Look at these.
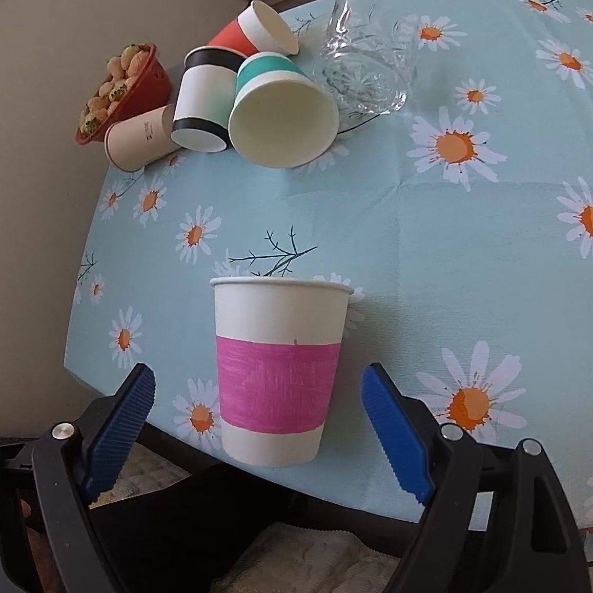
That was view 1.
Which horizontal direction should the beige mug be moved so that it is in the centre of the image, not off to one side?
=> right
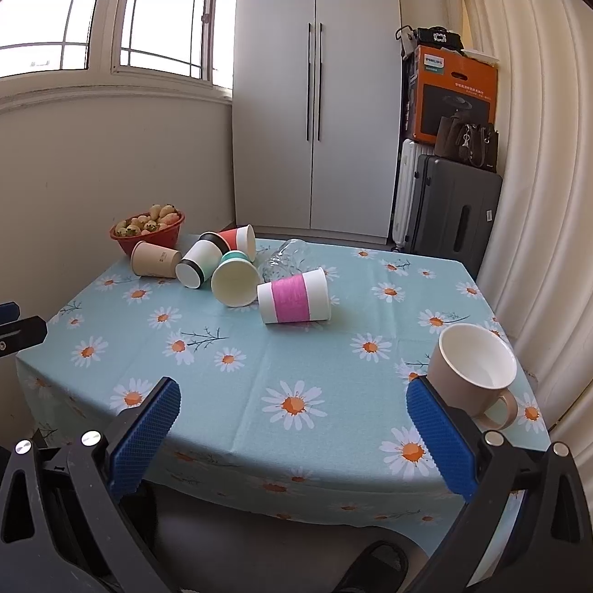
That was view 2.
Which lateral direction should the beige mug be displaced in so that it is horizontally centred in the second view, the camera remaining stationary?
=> left
